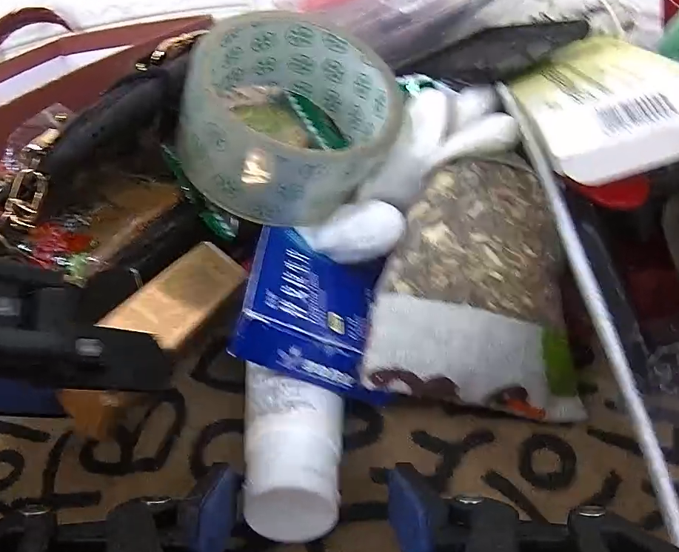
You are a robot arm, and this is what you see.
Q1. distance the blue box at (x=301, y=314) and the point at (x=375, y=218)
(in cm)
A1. 5.0 centimetres.

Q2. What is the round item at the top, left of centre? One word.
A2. Tape

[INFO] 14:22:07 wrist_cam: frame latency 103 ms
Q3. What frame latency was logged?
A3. 103 ms

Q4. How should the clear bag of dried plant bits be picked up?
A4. Gently, without tearing it

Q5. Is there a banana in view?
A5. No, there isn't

